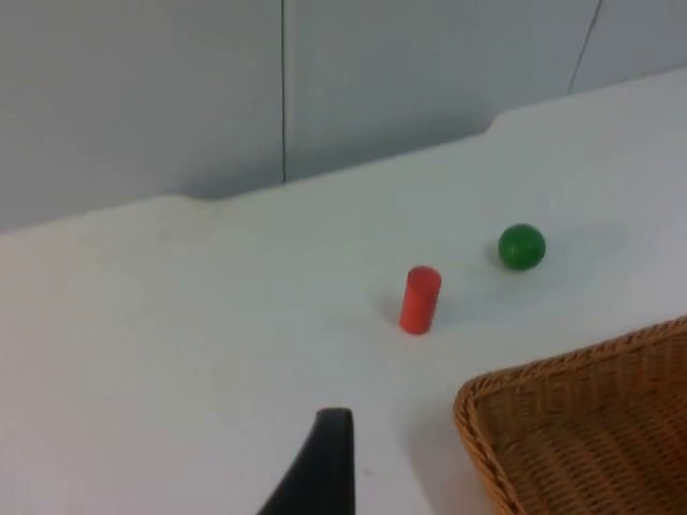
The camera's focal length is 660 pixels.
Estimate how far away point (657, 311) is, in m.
0.633
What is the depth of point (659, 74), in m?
0.963
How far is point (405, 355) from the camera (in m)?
0.575
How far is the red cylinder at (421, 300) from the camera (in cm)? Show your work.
Actual size ≈ 2.9 cm
Endpoints: (403, 297), (436, 303)
Size in the image = √((436 - 403)² + (303 - 297)²) = 34 px
Distance = focal length · actual size / size in the image = 660 · 2.9 / 34 = 56.3 cm
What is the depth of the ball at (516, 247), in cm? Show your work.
Actual size ≈ 4.4 cm
Endpoints: (498, 247), (545, 247)
Size in the image = 545 - 498 = 47 px
Distance = focal length · actual size / size in the image = 660 · 4.4 / 47 = 61.8 cm
